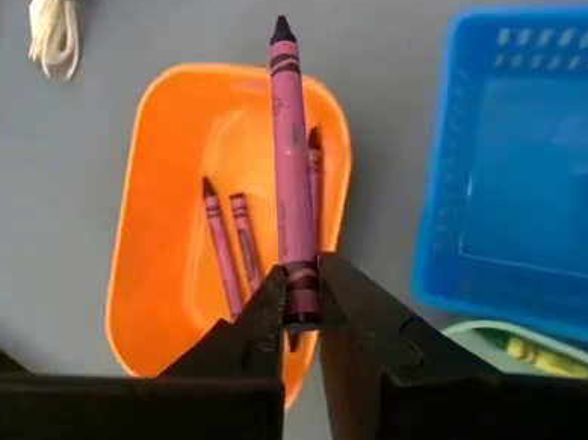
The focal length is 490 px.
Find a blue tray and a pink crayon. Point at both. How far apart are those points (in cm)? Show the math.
Blue tray: at (564, 250), depth ≈ 21.2 cm
Pink crayon: at (210, 201), depth ≈ 27.9 cm
Difference in the image plane ≈ 15.9 cm
Depth difference = 27.9 - 21.2 = 6.7 cm
Distance = √(difference in the image plane² + depth difference²) = √(15.9² + 6.7²) = 17.3 cm
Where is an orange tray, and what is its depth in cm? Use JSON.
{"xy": [201, 133], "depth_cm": 27.4}
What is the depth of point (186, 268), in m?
0.288
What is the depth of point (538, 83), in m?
0.216
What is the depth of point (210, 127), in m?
0.277
